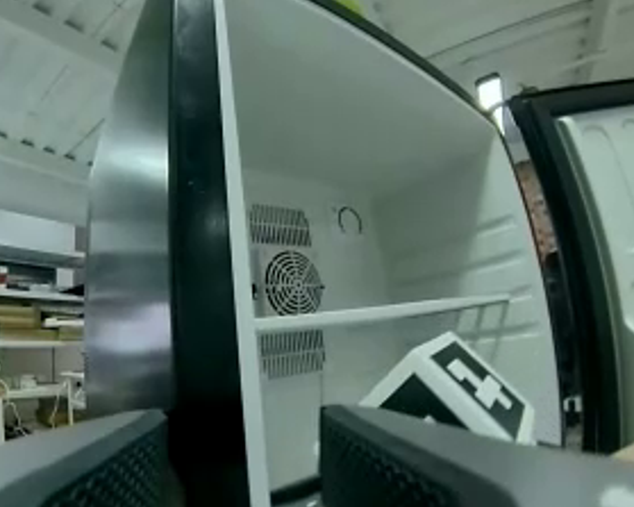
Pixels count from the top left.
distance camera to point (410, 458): 71 mm
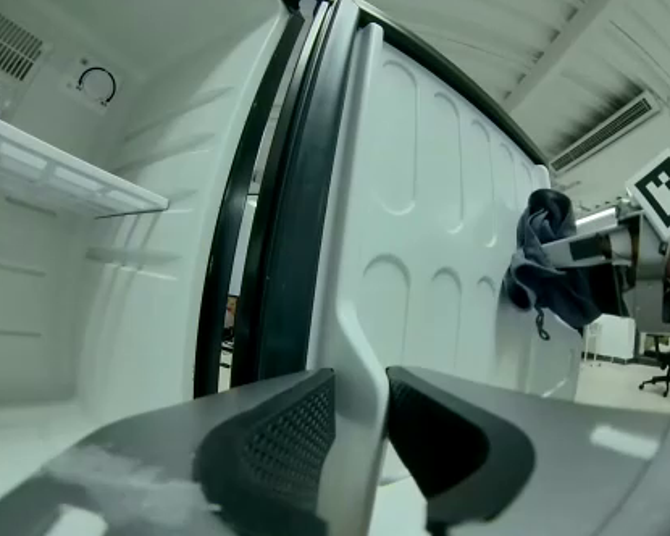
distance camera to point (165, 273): 132 mm
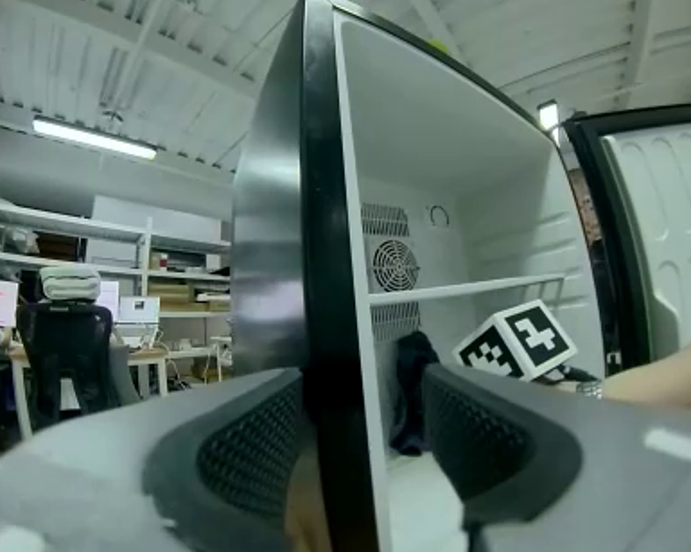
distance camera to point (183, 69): 1533 mm
